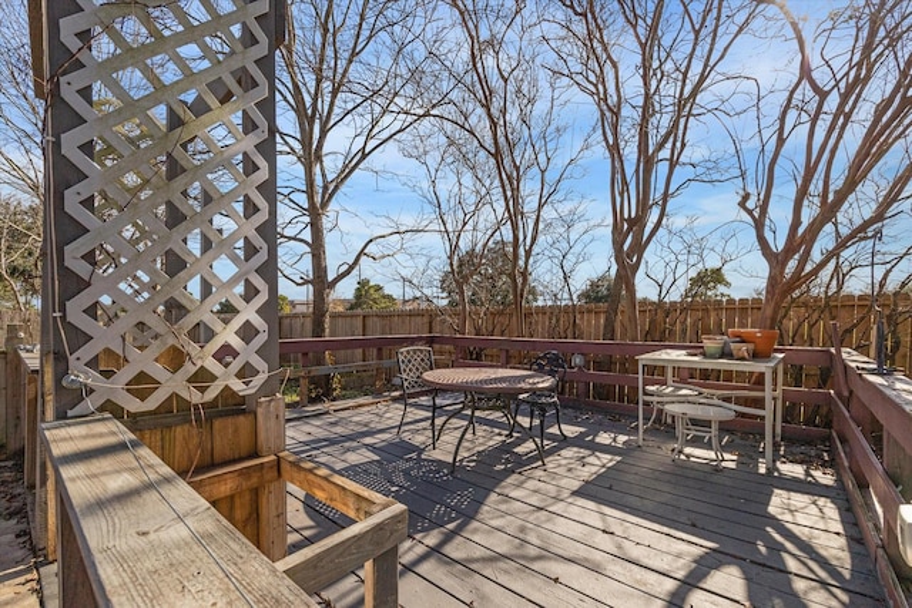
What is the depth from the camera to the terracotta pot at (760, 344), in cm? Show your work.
Edges: (739, 336), (778, 336)
Physical span parallel to the image plane ≈ 28.3 cm
Span in the image = 778 − 739 = 39 px
Focal length ≈ 460 px
Distance from the camera = focal length × physical span ÷ span in the image = 460 × 28.3 ÷ 39 = 333.8 cm
